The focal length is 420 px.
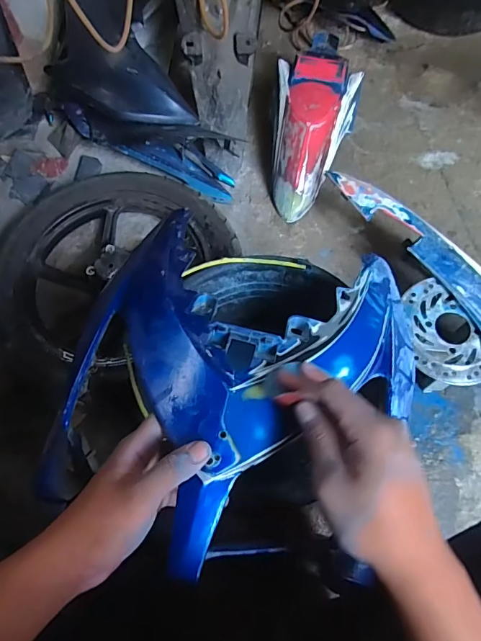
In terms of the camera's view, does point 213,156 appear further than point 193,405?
Yes

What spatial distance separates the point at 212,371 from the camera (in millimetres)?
359

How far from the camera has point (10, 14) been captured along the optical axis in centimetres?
103.7

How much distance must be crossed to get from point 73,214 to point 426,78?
967 mm

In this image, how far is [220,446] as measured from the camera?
0.320 m

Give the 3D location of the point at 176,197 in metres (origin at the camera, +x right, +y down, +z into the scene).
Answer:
(-0.131, -0.250, 0.864)

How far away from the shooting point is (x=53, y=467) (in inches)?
16.51

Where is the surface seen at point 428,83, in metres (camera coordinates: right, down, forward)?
(0.492, -0.623, 1.114)

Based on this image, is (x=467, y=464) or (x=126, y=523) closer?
(x=126, y=523)

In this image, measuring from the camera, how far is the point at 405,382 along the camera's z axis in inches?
18.04

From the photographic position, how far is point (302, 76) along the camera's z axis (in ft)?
3.009

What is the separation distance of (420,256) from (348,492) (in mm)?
593

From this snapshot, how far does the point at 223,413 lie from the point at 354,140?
91.8 cm

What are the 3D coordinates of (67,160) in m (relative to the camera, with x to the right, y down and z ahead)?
(-0.405, -0.374, 0.992)

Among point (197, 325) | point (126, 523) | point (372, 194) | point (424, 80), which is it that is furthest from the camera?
point (424, 80)

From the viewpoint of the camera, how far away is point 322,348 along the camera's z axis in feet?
1.305

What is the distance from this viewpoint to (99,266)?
79.7 cm

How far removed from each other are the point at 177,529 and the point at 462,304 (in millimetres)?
609

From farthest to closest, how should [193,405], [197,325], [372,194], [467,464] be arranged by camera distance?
[372,194] > [467,464] > [197,325] > [193,405]

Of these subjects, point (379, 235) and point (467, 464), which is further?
point (379, 235)

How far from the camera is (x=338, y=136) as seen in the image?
92.1cm

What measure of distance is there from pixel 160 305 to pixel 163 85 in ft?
2.194

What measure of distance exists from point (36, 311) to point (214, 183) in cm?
46.3
